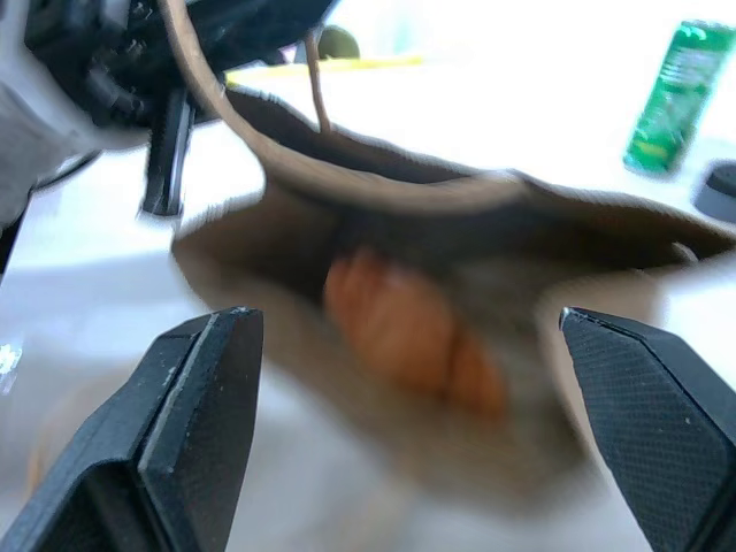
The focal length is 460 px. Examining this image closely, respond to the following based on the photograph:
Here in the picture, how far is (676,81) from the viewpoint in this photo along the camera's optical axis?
399mm

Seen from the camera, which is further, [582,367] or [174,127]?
[174,127]

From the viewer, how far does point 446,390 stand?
18.8 cm

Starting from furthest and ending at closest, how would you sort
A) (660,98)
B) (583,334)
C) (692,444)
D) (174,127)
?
(660,98) > (174,127) > (583,334) > (692,444)

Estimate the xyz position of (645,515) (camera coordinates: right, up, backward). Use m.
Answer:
(0.046, -0.039, -0.073)

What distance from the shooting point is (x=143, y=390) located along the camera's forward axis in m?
0.06

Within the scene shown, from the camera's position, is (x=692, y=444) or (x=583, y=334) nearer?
(x=692, y=444)

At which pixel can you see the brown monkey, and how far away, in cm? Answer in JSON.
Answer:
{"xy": [409, 328], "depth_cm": 19.9}

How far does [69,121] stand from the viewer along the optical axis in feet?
0.51

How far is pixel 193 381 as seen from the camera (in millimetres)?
66

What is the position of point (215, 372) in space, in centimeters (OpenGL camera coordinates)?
(-2.2, -1.4, -6.8)

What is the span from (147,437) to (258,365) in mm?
36

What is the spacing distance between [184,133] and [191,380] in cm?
12.6

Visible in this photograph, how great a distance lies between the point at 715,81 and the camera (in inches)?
15.52

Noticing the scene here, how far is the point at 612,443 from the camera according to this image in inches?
3.21

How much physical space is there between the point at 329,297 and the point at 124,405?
0.494ft

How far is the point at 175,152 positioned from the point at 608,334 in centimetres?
15.0

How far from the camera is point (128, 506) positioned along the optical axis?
58 millimetres
